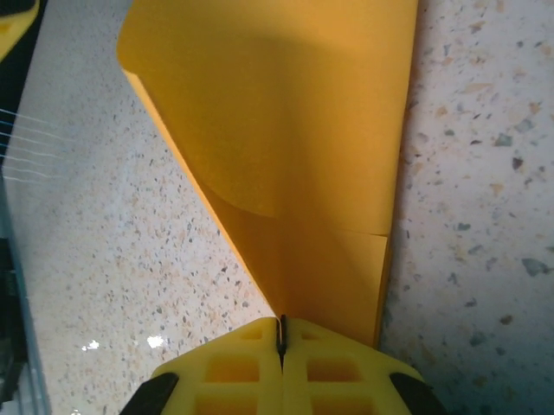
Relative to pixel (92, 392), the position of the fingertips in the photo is higher.
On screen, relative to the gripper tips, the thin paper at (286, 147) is higher.
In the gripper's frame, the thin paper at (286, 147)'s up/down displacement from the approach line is 2 inches up.
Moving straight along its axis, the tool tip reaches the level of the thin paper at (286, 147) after 1 inch.
